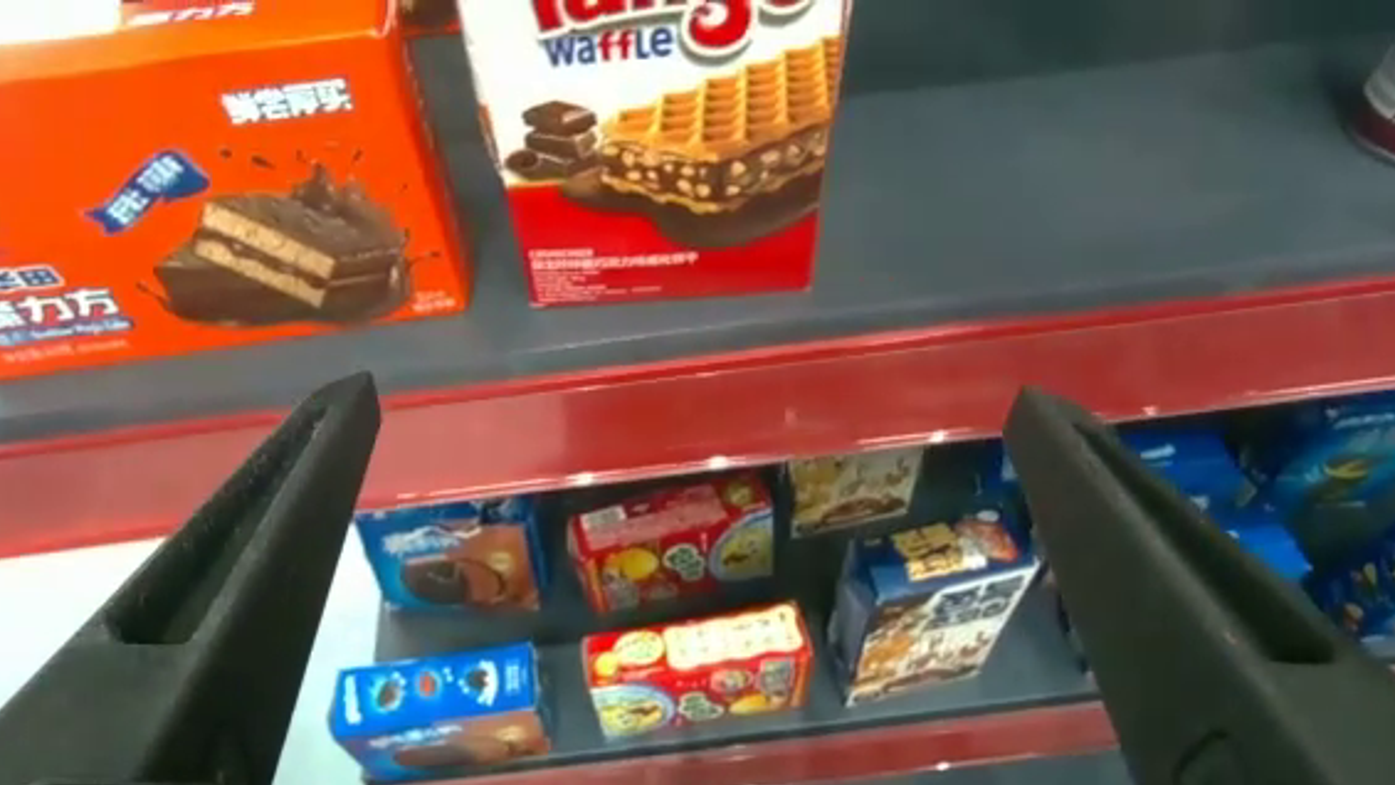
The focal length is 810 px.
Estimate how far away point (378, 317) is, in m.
0.28
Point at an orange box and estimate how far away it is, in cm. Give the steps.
Position in the image: (702, 670)
Endpoints: (590, 688), (811, 651)
Size in pixels = sqrt((811 - 590)^2 + (688 - 651)^2) = 224 px
True size ≈ 14.6 cm
Distance from the camera = focal length * true size / size in pixels = 810 * 14.6 / 224 = 52.8 cm
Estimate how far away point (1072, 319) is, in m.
0.27
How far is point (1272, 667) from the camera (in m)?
0.08
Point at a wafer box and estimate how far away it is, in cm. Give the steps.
Position in the image: (657, 99)
Endpoints: (495, 153), (825, 153)
Size in pixels = 825 - 495 = 330 px
True size ≈ 9.6 cm
Distance from the camera = focal length * true size / size in pixels = 810 * 9.6 / 330 = 23.6 cm
